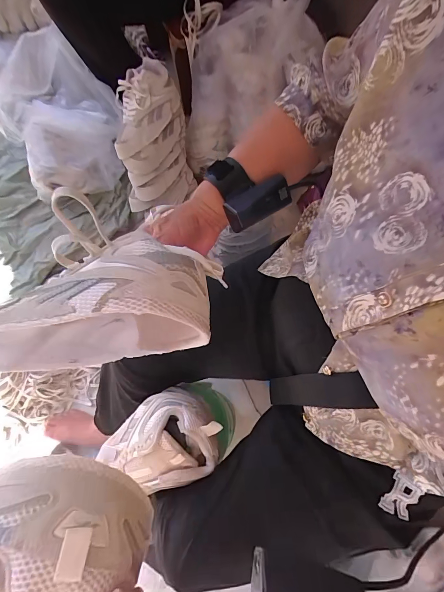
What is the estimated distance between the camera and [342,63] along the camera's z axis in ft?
0.947

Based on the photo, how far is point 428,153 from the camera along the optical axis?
0.178m

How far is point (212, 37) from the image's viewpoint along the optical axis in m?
0.873

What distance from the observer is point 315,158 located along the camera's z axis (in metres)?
0.348

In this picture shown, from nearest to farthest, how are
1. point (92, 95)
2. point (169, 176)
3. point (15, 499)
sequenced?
point (15, 499)
point (169, 176)
point (92, 95)

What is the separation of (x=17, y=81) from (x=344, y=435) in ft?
4.205

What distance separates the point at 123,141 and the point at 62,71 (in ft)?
1.611

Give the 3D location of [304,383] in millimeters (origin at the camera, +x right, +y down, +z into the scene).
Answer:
(85, 92, 327)

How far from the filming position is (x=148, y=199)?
0.852 m

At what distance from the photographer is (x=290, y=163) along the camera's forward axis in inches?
13.68

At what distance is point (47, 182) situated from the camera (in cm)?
96.5

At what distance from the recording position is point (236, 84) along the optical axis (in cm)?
84.7

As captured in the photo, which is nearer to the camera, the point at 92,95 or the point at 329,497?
the point at 329,497

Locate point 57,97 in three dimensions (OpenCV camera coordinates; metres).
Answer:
(-0.584, -0.706, 1.115)

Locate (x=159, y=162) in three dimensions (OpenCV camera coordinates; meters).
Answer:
(-0.164, -0.349, 0.824)

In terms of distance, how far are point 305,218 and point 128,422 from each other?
15.78 inches

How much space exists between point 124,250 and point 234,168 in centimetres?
16.4

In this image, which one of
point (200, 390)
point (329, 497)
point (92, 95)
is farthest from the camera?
point (92, 95)

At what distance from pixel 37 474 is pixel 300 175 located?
0.372m

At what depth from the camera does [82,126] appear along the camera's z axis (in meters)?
0.971

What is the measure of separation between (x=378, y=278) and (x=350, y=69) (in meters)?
0.201

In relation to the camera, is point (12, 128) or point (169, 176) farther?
point (12, 128)
